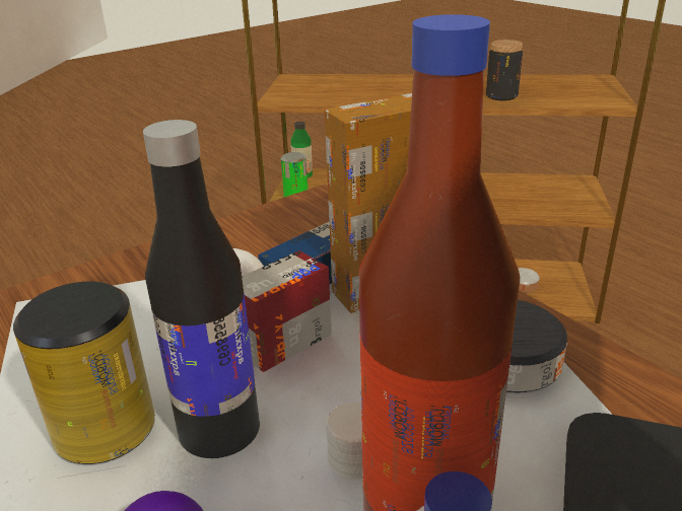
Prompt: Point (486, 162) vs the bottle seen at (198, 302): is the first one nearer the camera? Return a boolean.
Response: False

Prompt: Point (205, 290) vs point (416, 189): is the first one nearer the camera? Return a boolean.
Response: False

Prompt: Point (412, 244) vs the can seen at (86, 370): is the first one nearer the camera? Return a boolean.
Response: True

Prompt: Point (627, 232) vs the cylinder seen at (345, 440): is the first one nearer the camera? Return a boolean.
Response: False

